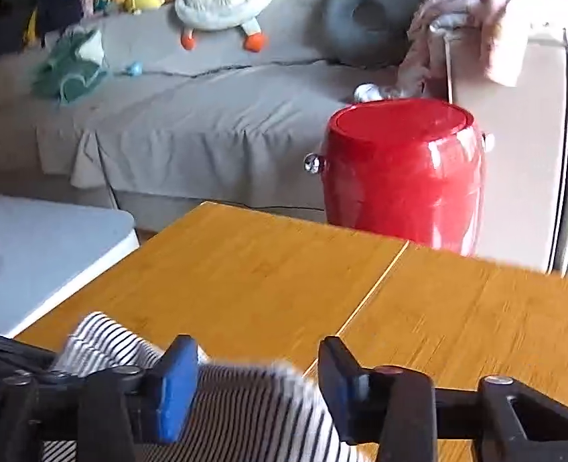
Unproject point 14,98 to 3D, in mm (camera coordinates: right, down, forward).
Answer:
(-1258, -626, 2042)

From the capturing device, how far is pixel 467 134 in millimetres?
665

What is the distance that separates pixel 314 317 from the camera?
40.4 cm

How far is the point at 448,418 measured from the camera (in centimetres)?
9.0

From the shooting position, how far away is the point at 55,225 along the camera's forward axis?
0.914 meters

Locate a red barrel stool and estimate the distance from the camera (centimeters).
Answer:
(404, 171), 66.1 centimeters

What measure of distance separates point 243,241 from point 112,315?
0.520 ft

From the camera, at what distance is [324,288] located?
1.432 ft

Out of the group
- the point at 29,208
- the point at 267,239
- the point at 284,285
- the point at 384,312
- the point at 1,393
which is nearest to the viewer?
the point at 1,393

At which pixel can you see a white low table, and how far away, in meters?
(49,259), 0.799 meters

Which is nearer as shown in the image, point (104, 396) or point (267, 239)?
point (104, 396)

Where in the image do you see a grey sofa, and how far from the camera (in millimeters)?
(216,98), 1351 millimeters

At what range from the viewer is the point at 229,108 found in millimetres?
1268

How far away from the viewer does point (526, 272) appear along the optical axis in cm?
40.7

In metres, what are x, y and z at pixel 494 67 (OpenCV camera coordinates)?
(0.359, -0.274, 0.761)

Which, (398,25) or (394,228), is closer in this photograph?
(394,228)

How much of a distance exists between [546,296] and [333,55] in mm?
1287

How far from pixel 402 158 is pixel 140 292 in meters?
0.388

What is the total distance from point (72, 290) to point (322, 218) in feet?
1.983

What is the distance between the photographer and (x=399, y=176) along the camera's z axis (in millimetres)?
666
